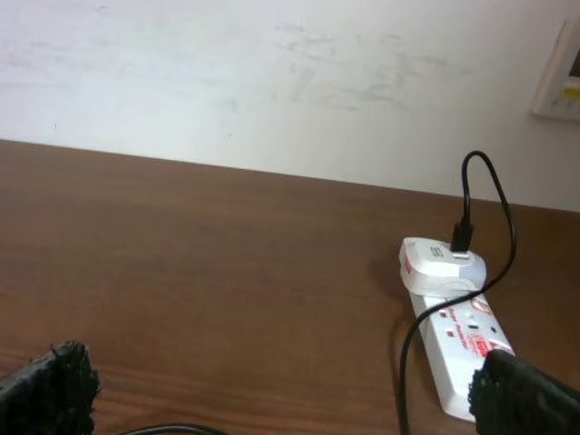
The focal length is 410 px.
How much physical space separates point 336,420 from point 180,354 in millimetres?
124

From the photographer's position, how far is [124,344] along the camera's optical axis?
30.9cm

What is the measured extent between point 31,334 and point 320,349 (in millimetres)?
224

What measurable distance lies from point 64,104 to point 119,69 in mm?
105

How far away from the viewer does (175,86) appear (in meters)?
0.57

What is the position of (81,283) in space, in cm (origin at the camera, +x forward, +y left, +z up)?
(36.3, 18.7, -5.9)

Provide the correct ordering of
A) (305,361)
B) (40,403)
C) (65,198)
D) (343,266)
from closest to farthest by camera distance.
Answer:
1. (40,403)
2. (305,361)
3. (343,266)
4. (65,198)

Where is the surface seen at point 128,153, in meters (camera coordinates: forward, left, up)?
(0.625, 0.250, 0.099)

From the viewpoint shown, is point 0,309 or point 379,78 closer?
point 0,309

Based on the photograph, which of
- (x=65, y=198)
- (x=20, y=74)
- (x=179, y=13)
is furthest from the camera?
(x=20, y=74)

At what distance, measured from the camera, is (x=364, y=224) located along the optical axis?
522mm

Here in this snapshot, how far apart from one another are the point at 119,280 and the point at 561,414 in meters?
0.37

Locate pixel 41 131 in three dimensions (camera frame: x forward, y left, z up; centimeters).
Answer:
(61.3, 37.8, 13.1)

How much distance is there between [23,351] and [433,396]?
0.994 ft

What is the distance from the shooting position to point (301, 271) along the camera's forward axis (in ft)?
1.37

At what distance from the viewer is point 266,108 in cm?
58.3

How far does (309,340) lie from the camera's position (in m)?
0.34

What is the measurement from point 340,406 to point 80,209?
0.37m

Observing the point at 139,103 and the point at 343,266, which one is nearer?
the point at 343,266

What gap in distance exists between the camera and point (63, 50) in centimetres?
55.6

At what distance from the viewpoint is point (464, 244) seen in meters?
0.37

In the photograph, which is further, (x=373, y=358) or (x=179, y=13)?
(x=179, y=13)

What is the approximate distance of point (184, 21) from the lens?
533 millimetres
